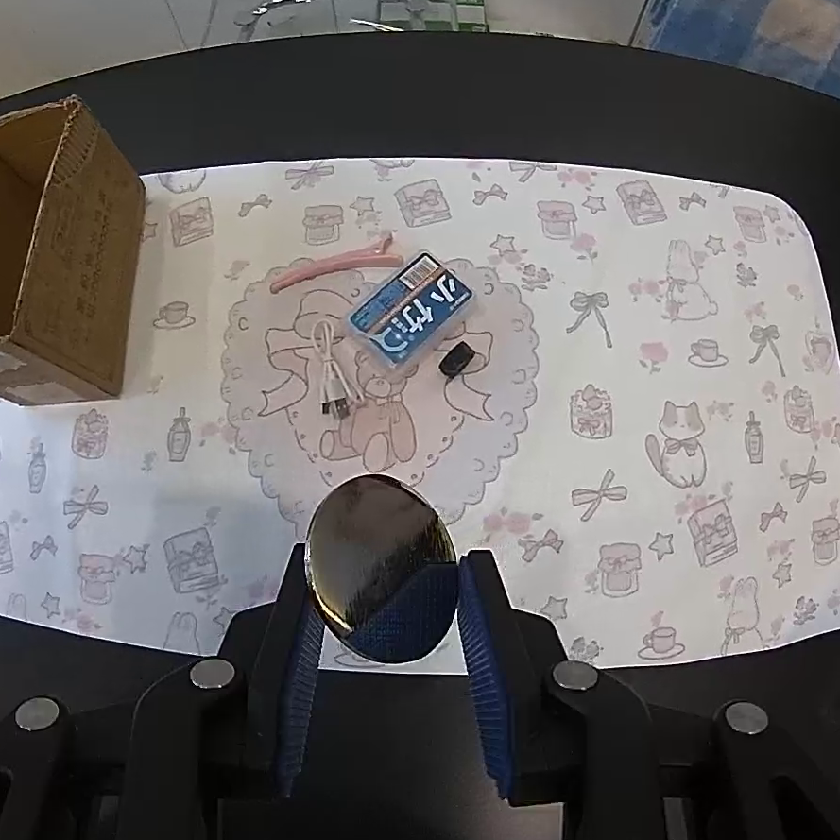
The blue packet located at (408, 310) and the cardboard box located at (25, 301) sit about 0.24 metres from each other.
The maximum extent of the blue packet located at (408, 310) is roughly 0.07 metres.
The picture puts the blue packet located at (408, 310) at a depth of 0.38 metres.
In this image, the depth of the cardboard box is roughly 0.29 metres.
